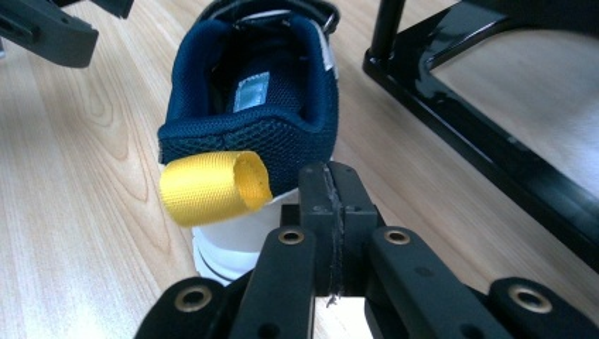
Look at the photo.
pixel x=513, y=125 depth estimate	21.1cm.
pixel x=113, y=290 depth estimate	16.7cm.
pixel x=60, y=137 depth estimate	22.4cm.
pixel x=239, y=33 depth estimate	14.3cm.
pixel x=447, y=153 depth estimate	20.2cm.
